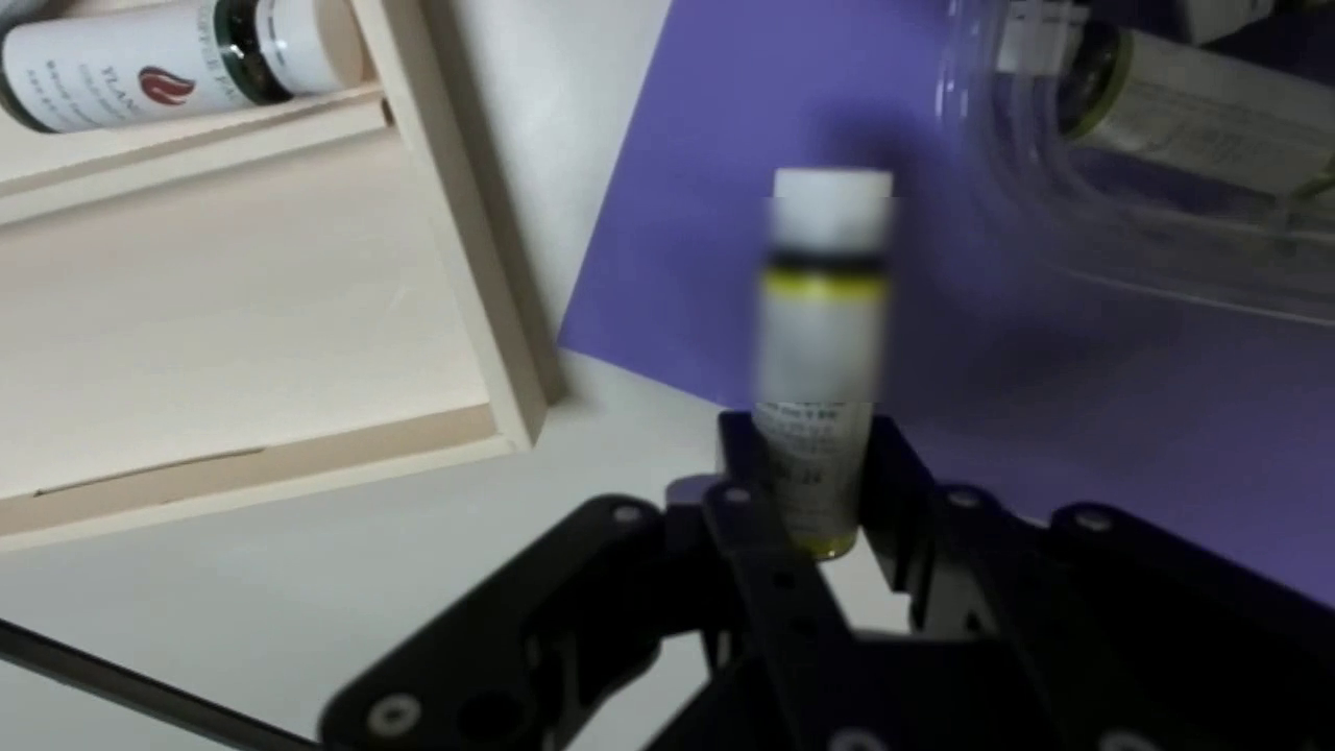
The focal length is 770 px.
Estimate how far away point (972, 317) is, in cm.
21.0
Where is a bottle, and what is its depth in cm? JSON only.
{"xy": [822, 280], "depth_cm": 14.3}
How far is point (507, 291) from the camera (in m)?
0.20
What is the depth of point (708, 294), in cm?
21.0
